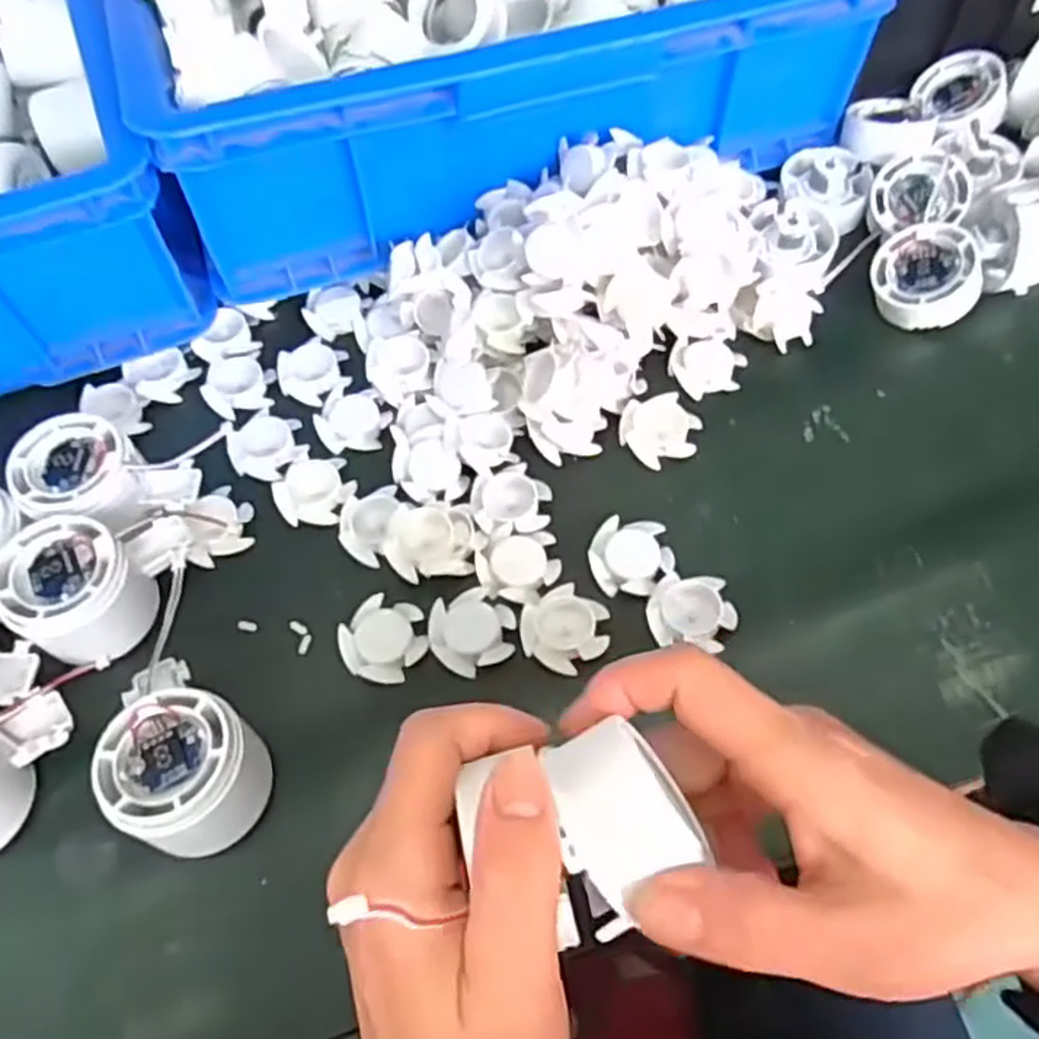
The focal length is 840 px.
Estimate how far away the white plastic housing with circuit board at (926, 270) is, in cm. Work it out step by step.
Endpoints: (869, 276), (983, 276)
Actual size ≈ 6.5 cm
Apparent size = 983 - 869 = 114 px
Distance from the camera = focal length * actual size / apparent size = 840 * 6.5 / 114 = 47.9 cm
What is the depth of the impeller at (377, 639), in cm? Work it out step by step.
Endpoints: (382, 593), (382, 684)
Actual size ≈ 4.4 cm
Apparent size = 684 - 593 = 91 px
Distance from the camera = focal length * actual size / apparent size = 840 * 4.4 / 91 = 40.6 cm
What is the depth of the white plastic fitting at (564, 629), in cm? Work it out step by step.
Endpoints: (567, 583), (566, 676)
Actual size ≈ 4.4 cm
Apparent size = sqrt((567 - 566)^2 + (676 - 583)^2) = 93 px
Distance from the camera = focal length * actual size / apparent size = 840 * 4.4 / 93 = 39.7 cm
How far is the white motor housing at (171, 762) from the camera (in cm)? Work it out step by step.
Endpoints: (91, 772), (274, 772)
Actual size ≈ 7.7 cm
Apparent size = 274 - 91 = 183 px
Distance from the camera = focal length * actual size / apparent size = 840 * 7.7 / 183 = 35.3 cm
